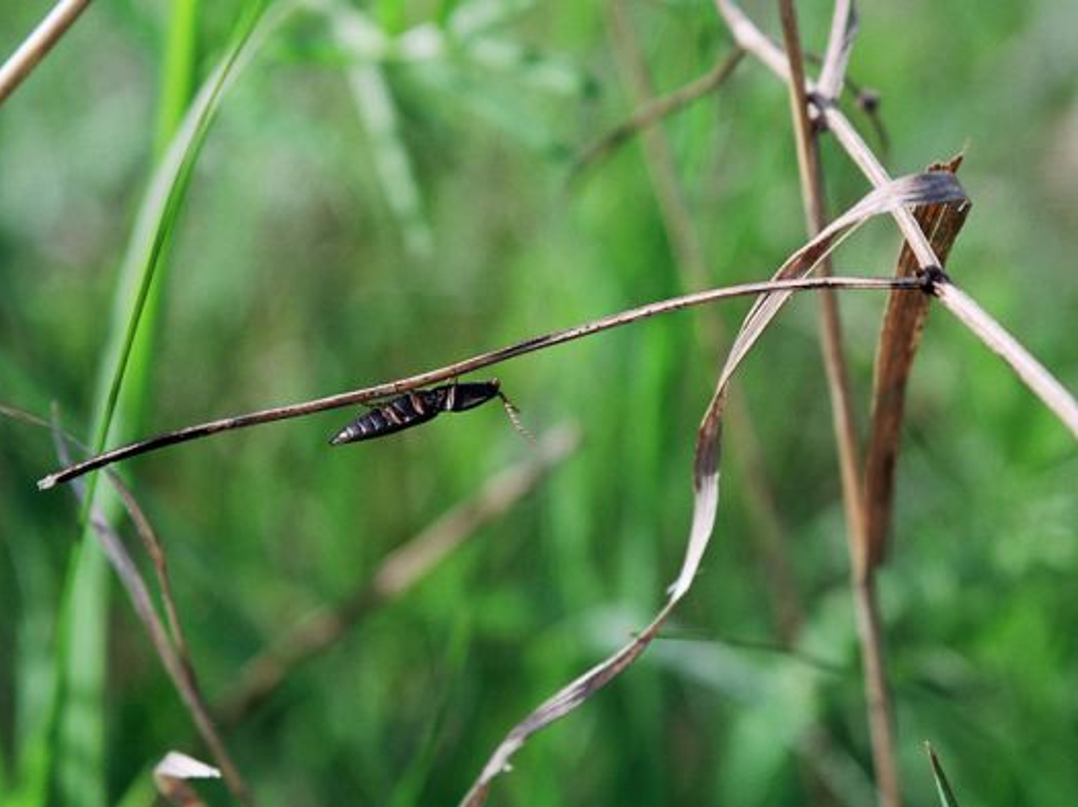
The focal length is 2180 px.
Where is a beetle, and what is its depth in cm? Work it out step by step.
Position in the image: (421, 409)
Opposite edges: (329, 440), (499, 389)
Span in pixels = sqrt((499 - 329)**2 + (440 - 389)**2) = 177 px
True span ~ 1.4 cm
Depth = focal length * true span / span in pixels = 2180 * 1.4 / 177 = 17.2 cm
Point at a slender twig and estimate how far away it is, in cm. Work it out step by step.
Position in the image: (458, 370)
Opposite edges: (40, 481), (920, 284)
Span in pixels = sqrt((920 - 40)**2 + (481 - 284)**2) = 902 px
True span ~ 6.7 cm
Depth = focal length * true span / span in pixels = 2180 * 6.7 / 902 = 16.2 cm
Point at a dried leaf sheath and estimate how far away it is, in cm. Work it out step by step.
Position in the image: (898, 372)
Opposite edges: (861, 573), (943, 163)
Span in pixels = sqrt((943 - 861)**2 + (573 - 163)**2) = 418 px
True span ~ 3.6 cm
Depth = focal length * true span / span in pixels = 2180 * 3.6 / 418 = 18.8 cm
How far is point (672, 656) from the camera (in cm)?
28.3
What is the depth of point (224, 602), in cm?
27.4
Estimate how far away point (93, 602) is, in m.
0.231
